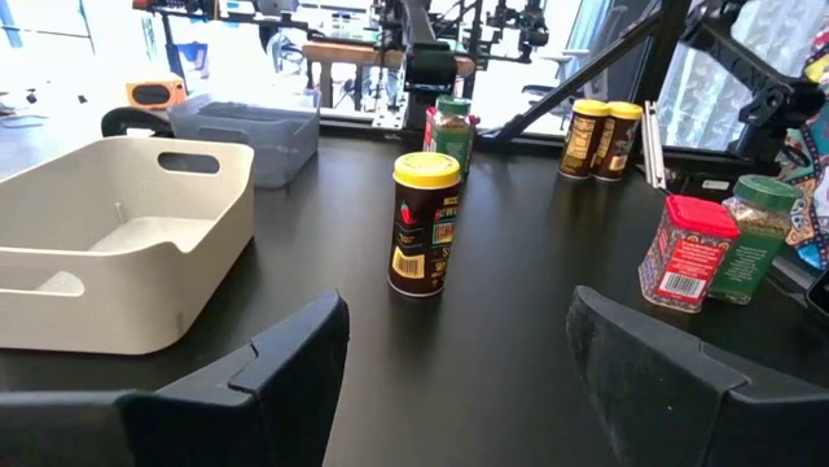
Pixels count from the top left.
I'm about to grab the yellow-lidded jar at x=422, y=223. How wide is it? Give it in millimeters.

49 millimeters

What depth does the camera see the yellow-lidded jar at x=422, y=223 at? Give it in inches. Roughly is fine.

13 inches

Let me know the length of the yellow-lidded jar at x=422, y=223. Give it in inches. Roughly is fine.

5 inches

